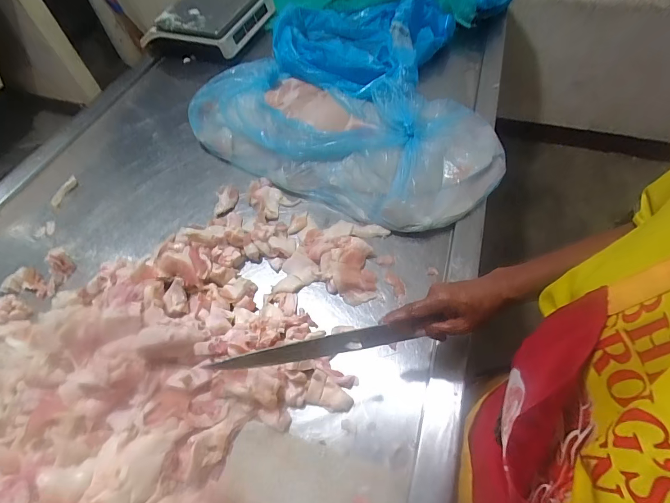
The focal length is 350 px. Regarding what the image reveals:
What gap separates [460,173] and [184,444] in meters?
0.657

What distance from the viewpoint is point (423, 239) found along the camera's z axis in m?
0.667

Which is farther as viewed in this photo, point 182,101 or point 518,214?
point 518,214

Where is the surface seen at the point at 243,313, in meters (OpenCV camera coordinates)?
(-0.156, 0.105, 0.594)

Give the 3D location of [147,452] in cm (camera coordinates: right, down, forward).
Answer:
(-24.8, 26.6, 46.2)

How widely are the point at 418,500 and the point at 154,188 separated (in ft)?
2.535

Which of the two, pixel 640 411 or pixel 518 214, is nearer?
pixel 640 411

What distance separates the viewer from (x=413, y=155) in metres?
0.685

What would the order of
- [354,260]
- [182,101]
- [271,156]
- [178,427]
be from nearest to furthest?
[178,427], [354,260], [271,156], [182,101]

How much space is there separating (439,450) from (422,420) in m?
0.042

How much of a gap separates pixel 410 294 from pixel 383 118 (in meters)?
0.382

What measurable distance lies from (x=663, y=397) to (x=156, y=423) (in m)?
0.537

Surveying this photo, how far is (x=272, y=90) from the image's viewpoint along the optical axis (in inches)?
32.77

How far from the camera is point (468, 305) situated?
16.91 inches

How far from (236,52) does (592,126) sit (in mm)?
1675

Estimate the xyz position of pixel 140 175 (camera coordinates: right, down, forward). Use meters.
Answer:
(-0.452, -0.178, 0.811)

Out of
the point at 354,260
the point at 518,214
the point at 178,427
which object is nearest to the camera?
the point at 178,427

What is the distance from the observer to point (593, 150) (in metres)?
1.715

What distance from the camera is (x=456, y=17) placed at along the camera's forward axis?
1.001m

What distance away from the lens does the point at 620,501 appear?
19.7 centimetres

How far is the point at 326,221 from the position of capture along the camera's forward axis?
71.4cm

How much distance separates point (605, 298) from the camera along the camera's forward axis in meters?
0.260
